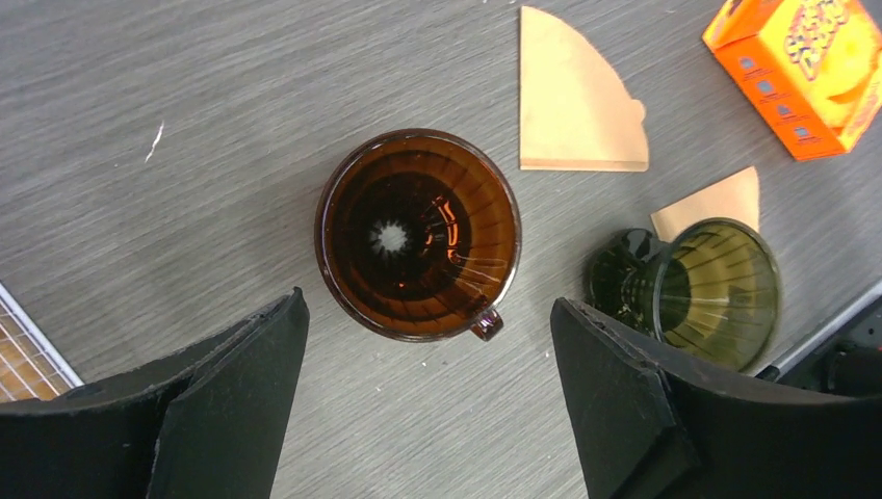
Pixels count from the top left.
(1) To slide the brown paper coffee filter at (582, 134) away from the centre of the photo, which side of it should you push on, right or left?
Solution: left
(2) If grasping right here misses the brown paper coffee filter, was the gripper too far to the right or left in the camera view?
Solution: left
